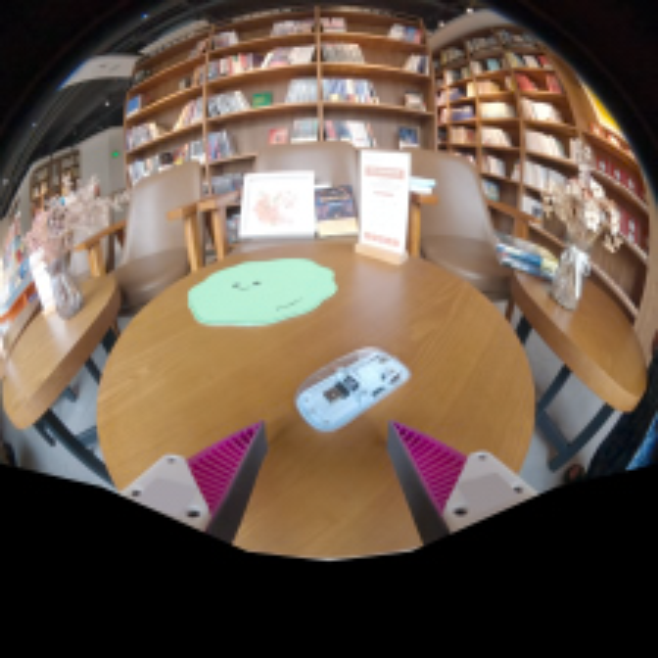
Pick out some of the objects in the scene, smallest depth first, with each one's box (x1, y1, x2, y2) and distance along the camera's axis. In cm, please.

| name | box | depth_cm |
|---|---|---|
| transparent computer mouse | [297, 347, 411, 432] | 23.0 |
| mint green mouse pad | [188, 258, 338, 326] | 40.1 |
| white sign stand | [355, 150, 411, 264] | 40.8 |
| brown leather chair | [76, 162, 203, 314] | 92.2 |
| white framed picture | [238, 170, 317, 238] | 92.8 |
| dark book | [314, 185, 358, 238] | 93.1 |
| brown leather chair | [411, 150, 511, 303] | 102.7 |
| dark book | [400, 126, 420, 150] | 153.9 |

